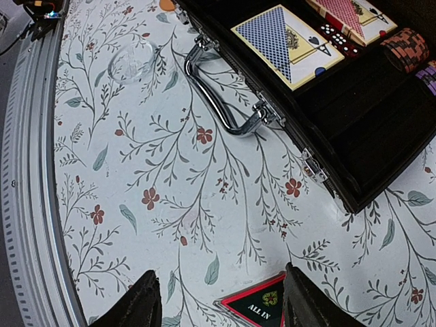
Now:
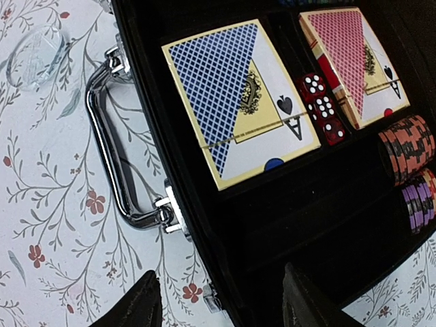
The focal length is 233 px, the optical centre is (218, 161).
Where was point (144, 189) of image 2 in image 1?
[240, 115]
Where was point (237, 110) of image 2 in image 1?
[287, 48]
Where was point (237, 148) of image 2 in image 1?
[295, 66]
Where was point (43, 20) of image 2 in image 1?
[129, 41]
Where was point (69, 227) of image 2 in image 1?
[183, 160]
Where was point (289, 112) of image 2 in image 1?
[317, 43]
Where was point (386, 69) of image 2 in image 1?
[371, 10]
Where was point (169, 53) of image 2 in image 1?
[236, 31]
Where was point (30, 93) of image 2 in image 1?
[133, 84]
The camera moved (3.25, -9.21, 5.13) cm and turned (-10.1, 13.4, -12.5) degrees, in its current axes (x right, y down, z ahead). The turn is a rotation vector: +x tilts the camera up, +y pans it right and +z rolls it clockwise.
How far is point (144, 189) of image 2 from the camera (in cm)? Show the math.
Same point in image 1: (240, 115)
Lens distortion: small
With the camera's turn undone = (240, 115) rotated by (10.1, -13.4, 12.5) degrees = (200, 71)
Disparity in y = 71 - 189 = -118 px
Pixels from centre = 71 - 161 = -90 px
Depth = (focal length × move down - pixels from centre × move ahead) / disparity = (233 × (-9.21) - (-90) × 5.13) / (-118) = (-2145.93 - (-461.7)) / (-118) = -1684.23 / (-118) = 14.3 cm
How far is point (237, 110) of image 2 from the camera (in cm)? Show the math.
Same point in image 1: (287, 48)
Lens distortion: too large to triangulate
Depth ≈ 12.3 cm
